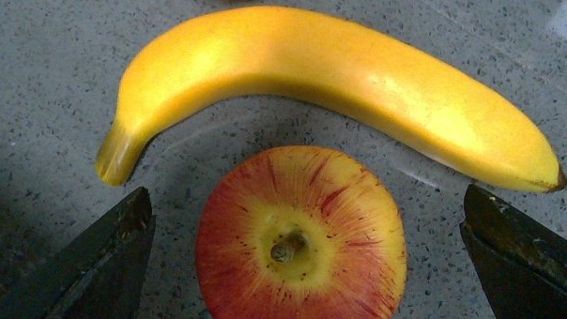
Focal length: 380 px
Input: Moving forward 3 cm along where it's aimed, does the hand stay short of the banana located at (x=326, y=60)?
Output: yes
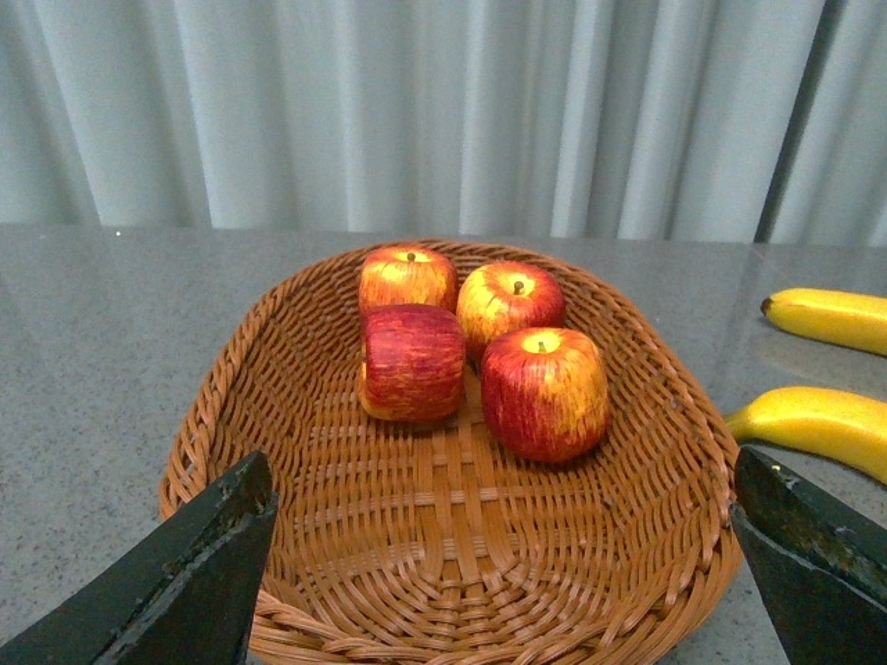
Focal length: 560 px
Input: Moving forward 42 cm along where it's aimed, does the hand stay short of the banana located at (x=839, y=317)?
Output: no
